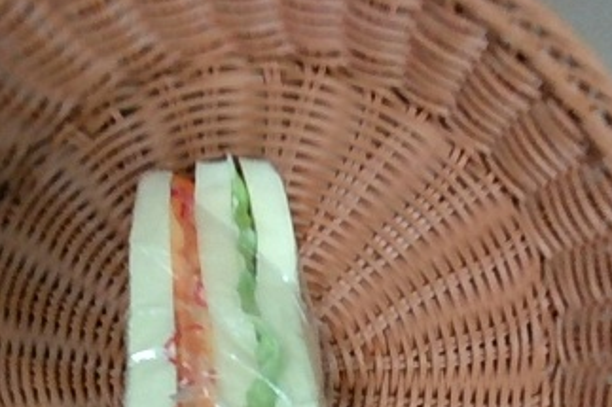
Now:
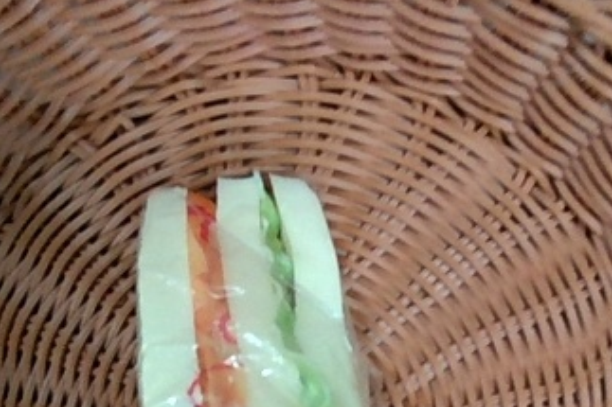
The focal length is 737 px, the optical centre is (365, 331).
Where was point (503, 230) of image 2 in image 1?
[442, 199]
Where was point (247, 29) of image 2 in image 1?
[218, 33]
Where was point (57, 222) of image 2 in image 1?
[59, 202]
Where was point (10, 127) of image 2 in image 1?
[16, 122]
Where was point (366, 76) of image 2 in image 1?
[322, 70]
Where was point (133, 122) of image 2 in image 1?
[122, 113]
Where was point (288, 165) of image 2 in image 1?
[258, 148]
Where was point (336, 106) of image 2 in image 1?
[297, 97]
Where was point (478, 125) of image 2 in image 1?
[419, 111]
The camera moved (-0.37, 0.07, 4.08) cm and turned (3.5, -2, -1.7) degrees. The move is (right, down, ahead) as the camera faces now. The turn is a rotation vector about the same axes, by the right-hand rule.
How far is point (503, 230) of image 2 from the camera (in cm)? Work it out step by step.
In image 1: (442, 199)
Lens distortion: small
With the camera's turn undone = (442, 199) rotated by (-3.5, 2, 1.7) degrees = (471, 247)
Disparity in x = 471 - 503 = -32 px
Pixels from centre = 471 - 365 = 106 px
Depth = (focal length * move right - pixels from centre * move ahead) / disparity = (737 * (-0.37) - 106 * 4.08) / (-32) = (-272.69 - 432.48) / (-32) = -705.17 / (-32) = 22.0 cm
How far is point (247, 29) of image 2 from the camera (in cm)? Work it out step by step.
In image 1: (218, 33)
Lens distortion: small
With the camera's turn undone = (218, 33) rotated by (-3.5, 2, 1.7) degrees = (256, 82)
Disparity in y = 82 - 29 = 53 px
Pixels from centre = 82 - 331 = -249 px
Depth = (focal length * move down - pixels from centre * move ahead) / disparity = (737 * 0.07 - (-249) * 4.08) / 53 = (51.59 - (-1015.92)) / 53 = 1067.51 / 53 = 20.1 cm
